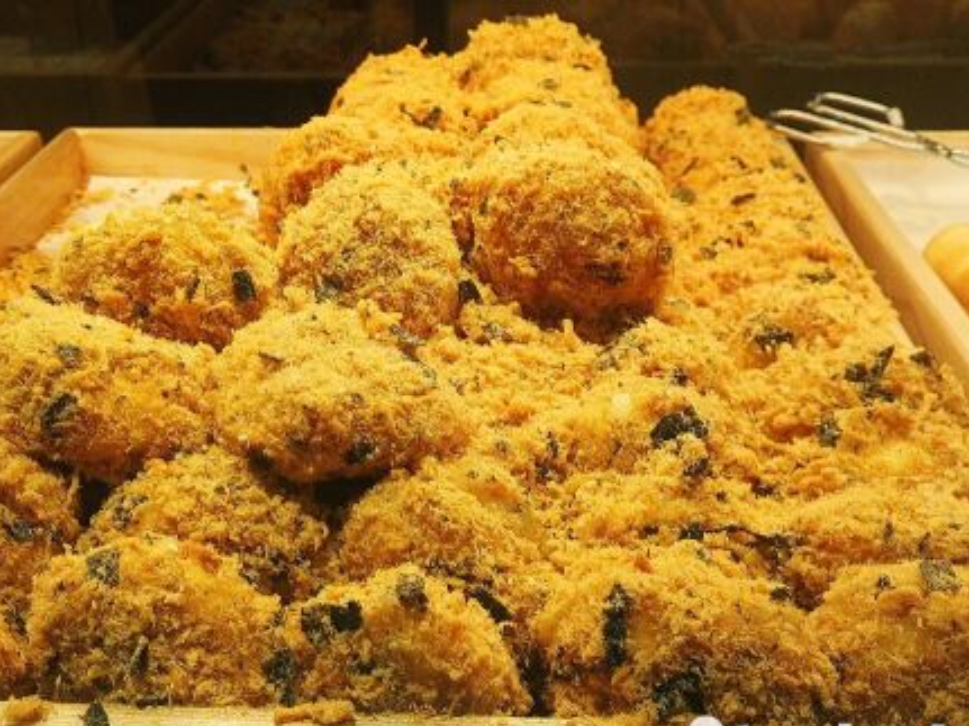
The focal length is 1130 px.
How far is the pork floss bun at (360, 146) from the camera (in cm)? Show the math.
Opposite edges: (261, 228), (457, 137)
Real size: about 9.8 cm
Apparent size = sqrt((457 - 261)^2 + (228 - 137)^2) = 216 px
Distance from the camera = focal length * real size / apparent size = 1130 * 9.8 / 216 = 51.3 cm
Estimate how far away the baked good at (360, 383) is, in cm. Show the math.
Opposite edges: (212, 412), (472, 412)
Real size: about 8.6 cm
Apparent size = 472 - 212 = 260 px
Distance from the camera = focal length * real size / apparent size = 1130 * 8.6 / 260 = 37.4 cm
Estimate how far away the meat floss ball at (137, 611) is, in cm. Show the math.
Opposite edges: (25, 619), (278, 619)
Real size: about 8.4 cm
Apparent size = 278 - 25 = 253 px
Distance from the camera = focal length * real size / apparent size = 1130 * 8.4 / 253 = 37.5 cm
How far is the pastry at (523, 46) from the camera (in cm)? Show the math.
Opposite edges: (453, 57), (605, 52)
Real size: about 8.3 cm
Apparent size = sqrt((605 - 453)^2 + (57 - 52)^2) = 152 px
Distance from the camera = focal length * real size / apparent size = 1130 * 8.3 / 152 = 61.7 cm
